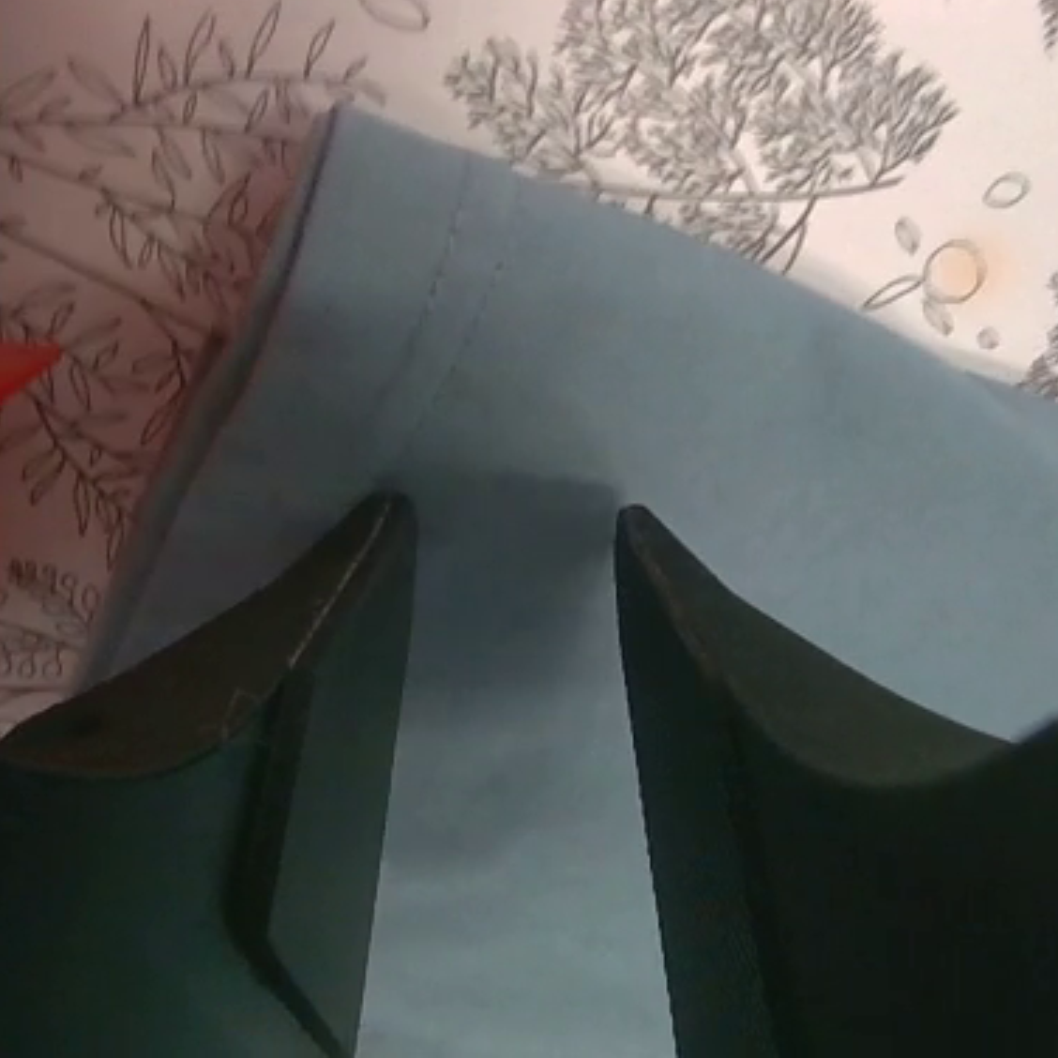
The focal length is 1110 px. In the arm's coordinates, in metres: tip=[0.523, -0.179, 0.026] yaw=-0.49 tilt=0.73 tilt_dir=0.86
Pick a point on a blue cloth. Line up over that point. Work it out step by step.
Blue cloth: at (496, 347)
Spot straight below the gripper: (502, 521)
Offset right in the image ~ -0.002 m
Offset up in the image ~ 0.025 m
Image right, in the arm's axes = (cos(yaw), sin(yaw)) = (cos(-0.49), sin(-0.49)) = (0.882, -0.471)
Image up, in the arm's axes = (-sin(yaw), cos(yaw)) = (0.471, 0.882)
Move = offset right * image right + offset up * image up = -0.002 * (0.882, -0.471) + 0.025 * (0.471, 0.882) = (0.010, 0.023) m
Target = tip + move = (0.523, -0.179) + (0.010, 0.023) = (0.533, -0.156) m
Distance to move = sqrt(0.010**2 + 0.023**2) = 0.025 m
Lined up before the move (within 0.02 m)? 0.025 >= 0.02, so no
